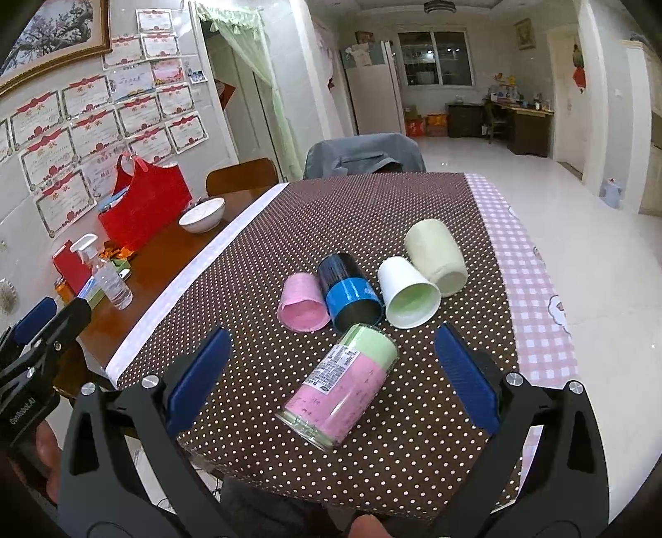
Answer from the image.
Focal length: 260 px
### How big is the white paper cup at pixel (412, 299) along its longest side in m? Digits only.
0.096

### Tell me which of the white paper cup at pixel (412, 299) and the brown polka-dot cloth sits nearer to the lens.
brown polka-dot cloth

